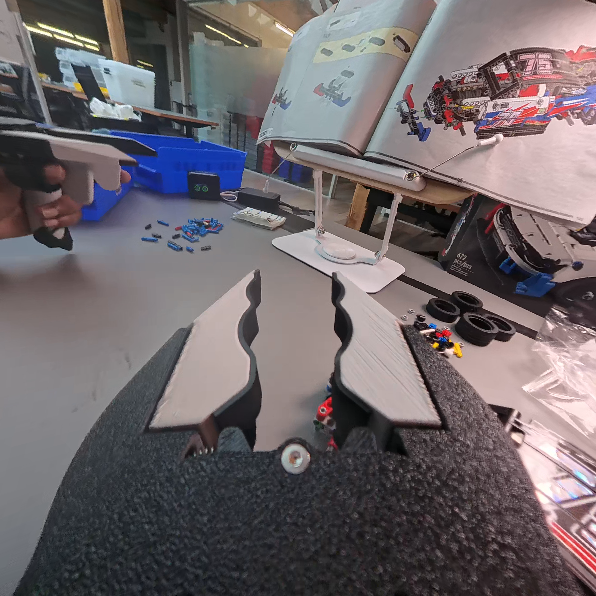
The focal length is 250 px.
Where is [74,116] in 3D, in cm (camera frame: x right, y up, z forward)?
(-360.4, 292.7, 404.1)

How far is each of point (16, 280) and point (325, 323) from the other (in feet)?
1.144

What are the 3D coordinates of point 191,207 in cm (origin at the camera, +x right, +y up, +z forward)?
(-24.6, 20.8, 57.5)

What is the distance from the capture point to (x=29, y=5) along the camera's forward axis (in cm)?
424.5

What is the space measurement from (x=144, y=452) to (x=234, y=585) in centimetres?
3.2

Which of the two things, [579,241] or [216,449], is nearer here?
[216,449]

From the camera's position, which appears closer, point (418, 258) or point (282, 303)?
point (282, 303)

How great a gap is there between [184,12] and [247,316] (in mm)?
7250

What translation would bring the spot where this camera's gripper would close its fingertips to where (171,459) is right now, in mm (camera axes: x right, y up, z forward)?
(-28, -50, -98)

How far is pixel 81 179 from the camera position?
250 millimetres

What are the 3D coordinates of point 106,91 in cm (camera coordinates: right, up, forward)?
(-277.5, 300.5, 363.2)

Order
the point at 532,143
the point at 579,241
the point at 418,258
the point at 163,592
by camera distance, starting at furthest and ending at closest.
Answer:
1. the point at 418,258
2. the point at 579,241
3. the point at 532,143
4. the point at 163,592

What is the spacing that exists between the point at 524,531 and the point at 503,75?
1.316 feet

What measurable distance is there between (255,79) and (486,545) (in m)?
5.835

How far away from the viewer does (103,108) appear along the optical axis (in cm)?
199.8

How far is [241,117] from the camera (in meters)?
4.826

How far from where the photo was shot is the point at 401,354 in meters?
0.082

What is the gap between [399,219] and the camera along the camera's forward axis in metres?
3.824

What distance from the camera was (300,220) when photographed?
63.6 cm

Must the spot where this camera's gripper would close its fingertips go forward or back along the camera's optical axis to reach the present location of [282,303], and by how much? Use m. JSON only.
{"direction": "forward", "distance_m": 0.173}

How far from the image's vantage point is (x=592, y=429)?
22.7 cm

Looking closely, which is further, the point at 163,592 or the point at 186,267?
the point at 186,267

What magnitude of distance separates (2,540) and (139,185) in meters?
0.708

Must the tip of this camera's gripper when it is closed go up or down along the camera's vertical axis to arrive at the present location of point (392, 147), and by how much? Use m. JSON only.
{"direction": "up", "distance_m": 0.172}

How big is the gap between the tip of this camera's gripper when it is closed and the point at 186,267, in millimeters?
263

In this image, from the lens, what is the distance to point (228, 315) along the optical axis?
9.8cm

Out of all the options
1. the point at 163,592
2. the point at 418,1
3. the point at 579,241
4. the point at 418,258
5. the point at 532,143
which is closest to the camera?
the point at 163,592
